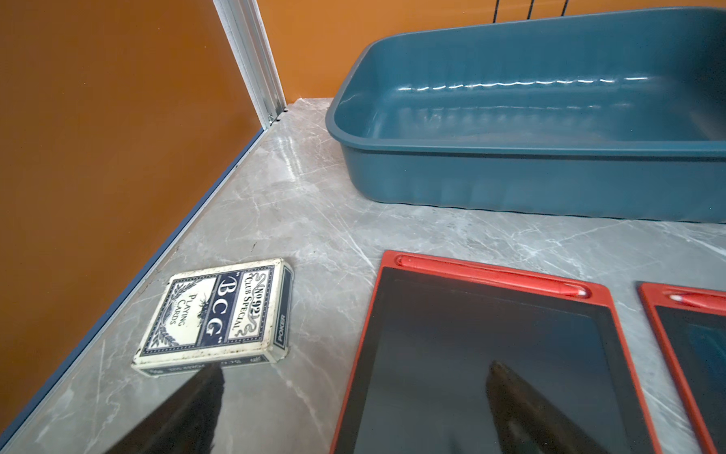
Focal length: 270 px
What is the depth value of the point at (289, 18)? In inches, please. It's roughly 15.2in from the lens.
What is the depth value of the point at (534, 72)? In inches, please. It's roughly 13.2in from the lens.
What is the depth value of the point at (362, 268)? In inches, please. It's roughly 8.3in from the lens.
